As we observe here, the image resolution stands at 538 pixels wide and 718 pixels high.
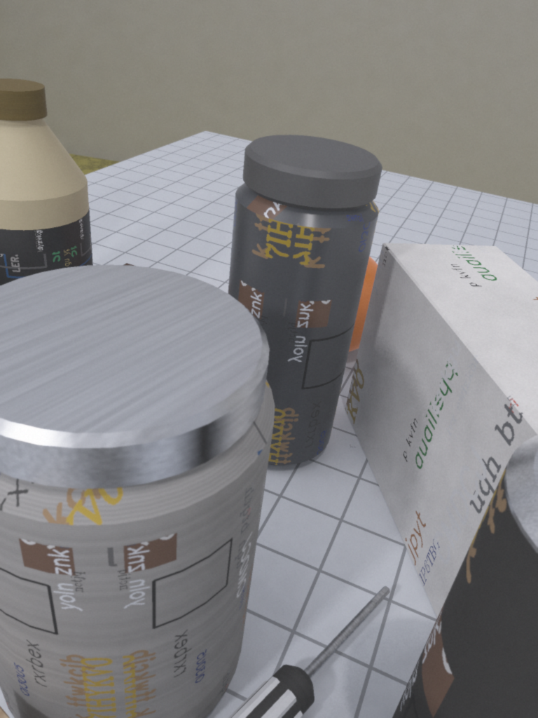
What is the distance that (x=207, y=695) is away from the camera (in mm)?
184

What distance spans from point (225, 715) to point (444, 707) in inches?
3.56

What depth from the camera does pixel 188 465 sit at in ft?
0.41

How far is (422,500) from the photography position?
24.8cm

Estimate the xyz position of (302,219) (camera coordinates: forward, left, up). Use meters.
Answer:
(0.224, -0.013, 0.053)

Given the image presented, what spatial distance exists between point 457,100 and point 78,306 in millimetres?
3108

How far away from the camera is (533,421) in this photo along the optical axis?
0.18 m

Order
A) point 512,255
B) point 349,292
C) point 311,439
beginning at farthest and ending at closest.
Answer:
point 512,255 → point 311,439 → point 349,292

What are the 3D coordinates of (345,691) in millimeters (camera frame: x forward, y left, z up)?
(210, -27, -118)

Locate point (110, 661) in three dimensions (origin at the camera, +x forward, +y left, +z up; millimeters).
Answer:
(149, 40, -76)

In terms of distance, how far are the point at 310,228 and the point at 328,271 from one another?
21 mm

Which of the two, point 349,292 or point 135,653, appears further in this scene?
point 349,292

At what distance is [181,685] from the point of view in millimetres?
168

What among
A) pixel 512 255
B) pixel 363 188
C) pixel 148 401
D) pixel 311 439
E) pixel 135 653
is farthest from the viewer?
pixel 512 255

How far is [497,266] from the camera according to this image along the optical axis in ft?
0.91

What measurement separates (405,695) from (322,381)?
134mm

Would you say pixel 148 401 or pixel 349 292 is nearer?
pixel 148 401

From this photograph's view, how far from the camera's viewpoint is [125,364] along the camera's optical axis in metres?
0.13

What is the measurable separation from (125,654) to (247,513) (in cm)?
4.6

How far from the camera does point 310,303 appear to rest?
0.24 meters

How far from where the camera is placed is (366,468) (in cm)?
30.6

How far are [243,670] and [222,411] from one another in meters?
0.13
